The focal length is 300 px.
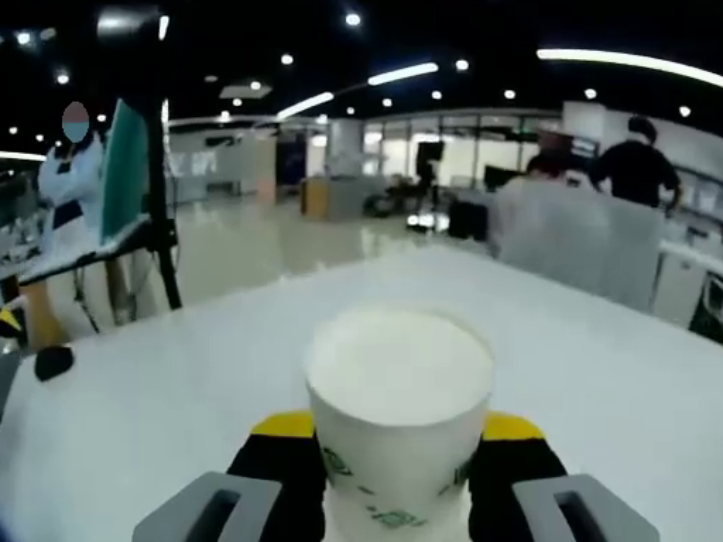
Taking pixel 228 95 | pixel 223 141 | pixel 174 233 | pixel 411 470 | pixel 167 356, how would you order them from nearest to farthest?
1. pixel 411 470
2. pixel 167 356
3. pixel 174 233
4. pixel 228 95
5. pixel 223 141

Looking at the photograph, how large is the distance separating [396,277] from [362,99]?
19.198 ft

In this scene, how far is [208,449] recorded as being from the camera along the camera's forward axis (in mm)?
231

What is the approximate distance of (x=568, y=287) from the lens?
2.098ft

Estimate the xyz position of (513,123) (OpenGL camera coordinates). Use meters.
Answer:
(2.731, 2.791, -4.558)

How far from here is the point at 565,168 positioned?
206.2cm

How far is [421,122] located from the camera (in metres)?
5.30

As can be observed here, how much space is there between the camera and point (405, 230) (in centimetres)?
486.0

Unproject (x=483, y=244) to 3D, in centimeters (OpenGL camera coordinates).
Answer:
(169.6, 37.5, -393.2)

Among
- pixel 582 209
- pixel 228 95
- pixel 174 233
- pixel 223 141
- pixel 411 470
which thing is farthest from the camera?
pixel 223 141

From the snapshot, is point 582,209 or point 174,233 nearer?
point 174,233

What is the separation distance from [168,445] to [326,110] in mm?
6348

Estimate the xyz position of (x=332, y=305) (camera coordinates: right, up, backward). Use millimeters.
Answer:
(-53, -63, -544)

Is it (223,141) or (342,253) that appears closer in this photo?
(342,253)

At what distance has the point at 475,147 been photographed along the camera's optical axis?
514.9cm

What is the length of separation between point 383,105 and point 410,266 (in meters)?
5.70

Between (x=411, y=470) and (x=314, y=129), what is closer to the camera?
(x=411, y=470)

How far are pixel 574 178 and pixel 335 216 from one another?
398.3 cm

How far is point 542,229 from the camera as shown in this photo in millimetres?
714

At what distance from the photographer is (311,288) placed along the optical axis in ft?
2.01

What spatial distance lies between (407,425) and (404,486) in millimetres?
28

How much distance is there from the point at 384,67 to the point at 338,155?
2031 mm

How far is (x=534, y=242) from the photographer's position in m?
0.74
